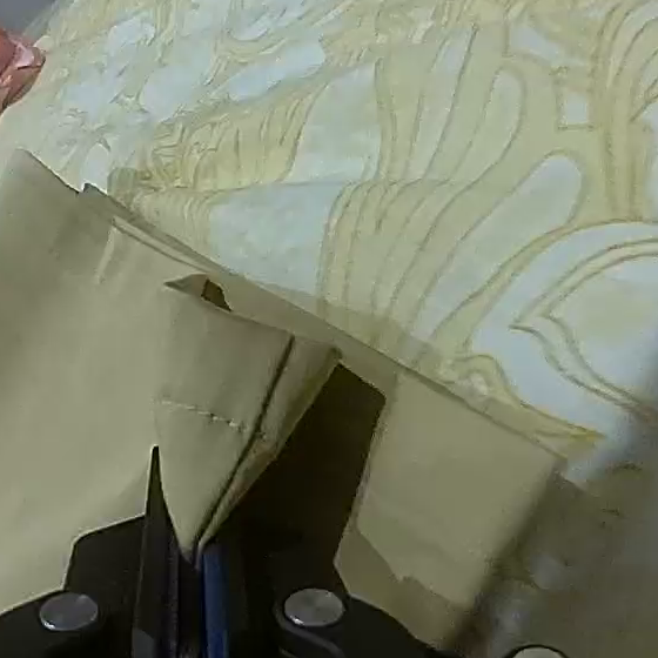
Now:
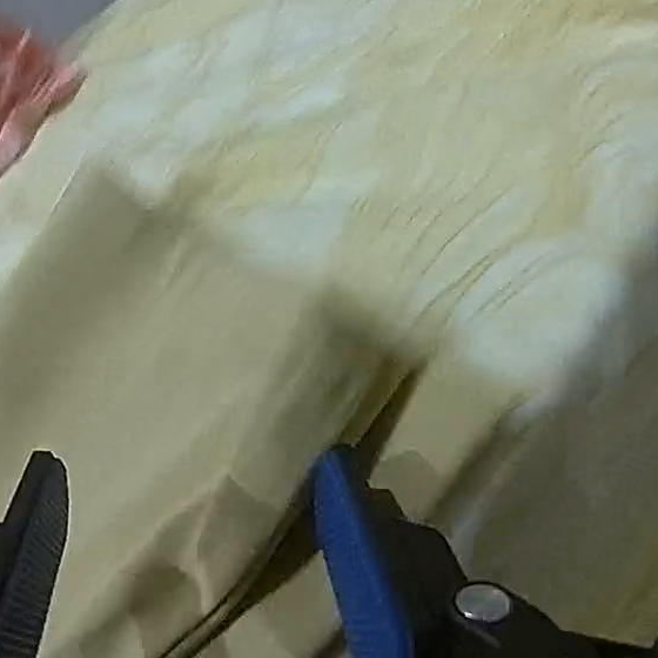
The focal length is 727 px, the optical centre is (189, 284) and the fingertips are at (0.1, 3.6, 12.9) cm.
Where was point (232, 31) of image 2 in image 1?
out of view
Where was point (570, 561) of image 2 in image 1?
[627, 626]
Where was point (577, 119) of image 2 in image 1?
[620, 70]
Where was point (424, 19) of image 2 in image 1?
out of view
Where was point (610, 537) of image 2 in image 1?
out of view
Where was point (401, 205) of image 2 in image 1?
[405, 185]
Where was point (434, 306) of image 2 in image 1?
[456, 316]
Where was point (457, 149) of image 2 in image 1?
[472, 113]
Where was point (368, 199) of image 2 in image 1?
[363, 179]
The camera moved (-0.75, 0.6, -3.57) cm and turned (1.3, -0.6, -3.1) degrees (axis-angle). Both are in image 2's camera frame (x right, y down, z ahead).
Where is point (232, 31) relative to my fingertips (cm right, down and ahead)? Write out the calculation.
Same point in image 1: out of view, so can't triangulate
Estimated depth ≈ 32.1 cm
Right of the camera ≈ 2.0 cm
Down from the camera ≈ -11.7 cm
From the fingertips = (right, down, depth) − fingertips = (2.0, -11.7, 32.1) − (0.1, 3.6, 12.9) = (1.9, -15.3, 19.2) cm
Between the fingers? no
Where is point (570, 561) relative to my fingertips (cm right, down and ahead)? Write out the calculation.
Same point in image 1: (627, 626)
Lens distortion: too large to triangulate
Estimated depth ≈ 13.5 cm
Right of the camera ≈ 8.3 cm
Down from the camera ≈ 6.1 cm
From the fingertips = (right, down, depth) − fingertips = (8.3, 6.1, 13.5) − (0.1, 3.6, 12.9) = (8.2, 2.5, 0.6) cm
Between the fingers? no
